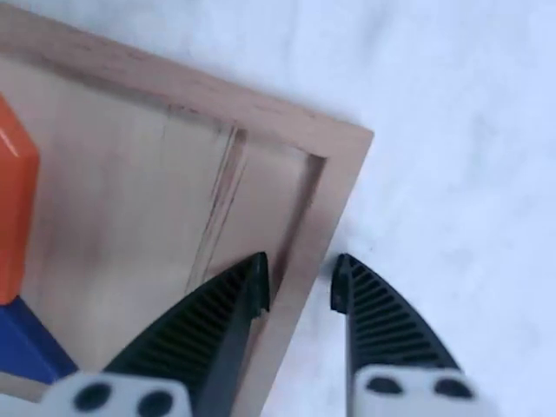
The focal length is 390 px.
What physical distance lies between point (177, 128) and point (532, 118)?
103 millimetres

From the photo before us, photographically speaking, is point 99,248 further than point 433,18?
Yes

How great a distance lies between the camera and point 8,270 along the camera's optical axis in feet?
0.415

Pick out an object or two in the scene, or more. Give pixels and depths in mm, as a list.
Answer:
- table (452,130): 114 mm
- square wooden tray (261,104): 109 mm

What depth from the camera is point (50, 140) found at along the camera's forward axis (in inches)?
4.75

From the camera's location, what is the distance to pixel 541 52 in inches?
4.22

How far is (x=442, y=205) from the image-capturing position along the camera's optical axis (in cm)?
12.1

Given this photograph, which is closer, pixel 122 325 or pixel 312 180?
pixel 312 180

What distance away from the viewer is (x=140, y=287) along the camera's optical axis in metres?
0.137

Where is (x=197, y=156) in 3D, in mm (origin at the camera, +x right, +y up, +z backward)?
(-28, 16, -119)

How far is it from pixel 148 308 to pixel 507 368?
12.7cm

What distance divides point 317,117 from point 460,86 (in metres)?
0.041

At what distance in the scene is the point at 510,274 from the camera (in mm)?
126

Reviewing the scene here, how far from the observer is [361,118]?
0.375ft

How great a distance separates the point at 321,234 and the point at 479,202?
1.95 inches

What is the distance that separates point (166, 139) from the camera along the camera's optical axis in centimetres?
11.9

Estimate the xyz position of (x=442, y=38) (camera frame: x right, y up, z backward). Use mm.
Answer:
(42, 46, -107)
